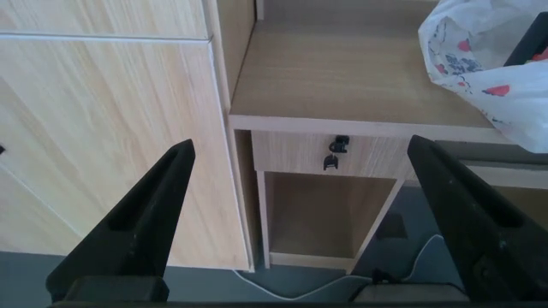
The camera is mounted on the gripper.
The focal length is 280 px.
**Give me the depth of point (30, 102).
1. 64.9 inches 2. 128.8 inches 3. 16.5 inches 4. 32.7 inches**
3

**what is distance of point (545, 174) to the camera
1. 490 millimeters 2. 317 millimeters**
1

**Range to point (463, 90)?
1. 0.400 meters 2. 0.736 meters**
1

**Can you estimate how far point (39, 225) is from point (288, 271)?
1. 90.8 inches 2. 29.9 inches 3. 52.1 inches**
2

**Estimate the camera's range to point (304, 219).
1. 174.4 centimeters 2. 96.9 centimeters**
2

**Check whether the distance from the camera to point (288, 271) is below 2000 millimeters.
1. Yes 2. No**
1

